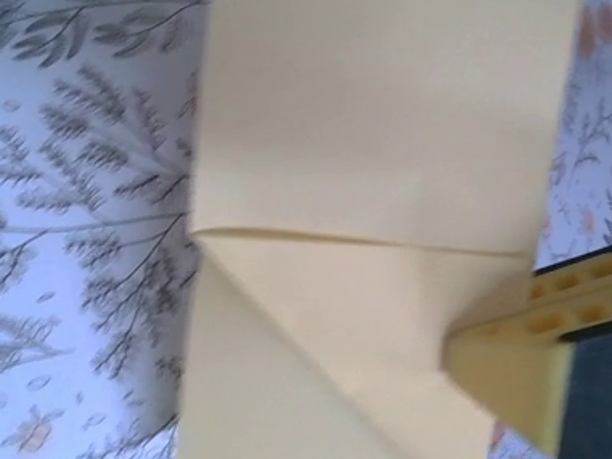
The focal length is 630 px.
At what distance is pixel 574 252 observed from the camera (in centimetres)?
41.4

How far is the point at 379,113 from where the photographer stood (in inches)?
6.70

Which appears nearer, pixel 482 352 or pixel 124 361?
pixel 482 352

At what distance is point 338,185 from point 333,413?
71mm

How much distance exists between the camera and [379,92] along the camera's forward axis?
169mm

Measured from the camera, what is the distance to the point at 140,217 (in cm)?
22.3

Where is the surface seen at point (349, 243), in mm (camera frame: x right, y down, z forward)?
(12, 4, 175)

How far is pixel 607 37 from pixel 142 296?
0.395 m

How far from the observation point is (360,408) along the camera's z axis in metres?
0.188

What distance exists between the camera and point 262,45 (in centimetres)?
16.7

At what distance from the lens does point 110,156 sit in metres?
0.217

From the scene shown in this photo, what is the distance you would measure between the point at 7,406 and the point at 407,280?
12.9 centimetres

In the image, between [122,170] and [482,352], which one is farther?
[122,170]

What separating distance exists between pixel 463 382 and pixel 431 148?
0.068 meters

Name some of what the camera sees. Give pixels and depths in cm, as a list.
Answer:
- paper (367, 127): 17.1 cm

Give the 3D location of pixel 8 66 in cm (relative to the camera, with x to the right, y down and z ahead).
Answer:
(-9.2, -5.0, 19.8)

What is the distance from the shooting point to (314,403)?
0.626 ft
